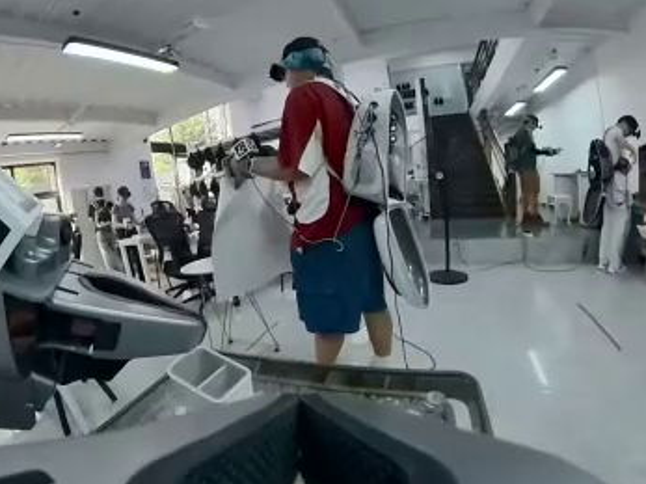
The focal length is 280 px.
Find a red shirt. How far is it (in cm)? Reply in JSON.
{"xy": [315, 125], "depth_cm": 88.3}
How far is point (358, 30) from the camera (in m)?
2.768
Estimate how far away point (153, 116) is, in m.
4.379
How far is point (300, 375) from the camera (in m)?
0.528
